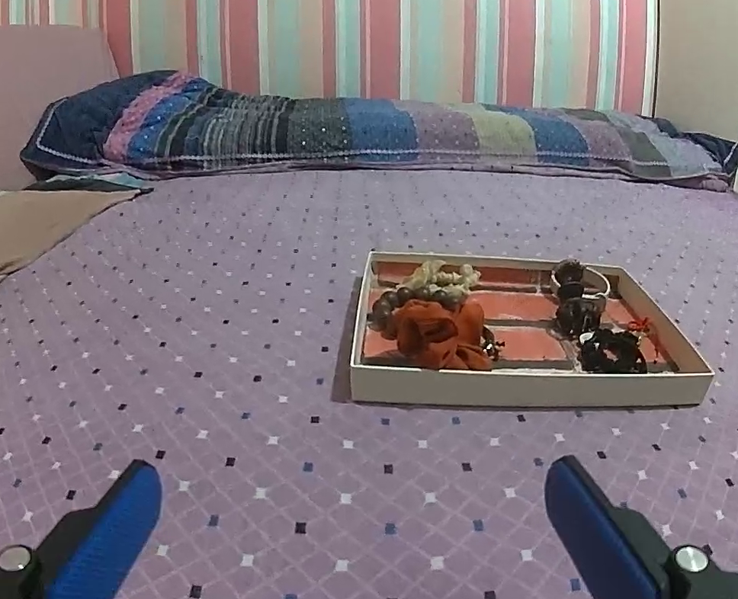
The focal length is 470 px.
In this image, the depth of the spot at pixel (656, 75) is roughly 161 cm.
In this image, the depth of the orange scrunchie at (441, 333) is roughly 35 cm.
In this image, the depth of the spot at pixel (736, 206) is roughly 108 cm.
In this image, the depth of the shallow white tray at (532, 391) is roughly 35 cm.
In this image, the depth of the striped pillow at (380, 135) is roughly 115 cm.
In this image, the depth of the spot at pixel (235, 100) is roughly 147 cm.
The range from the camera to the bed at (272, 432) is 33 cm.
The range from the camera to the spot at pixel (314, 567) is 23 cm.
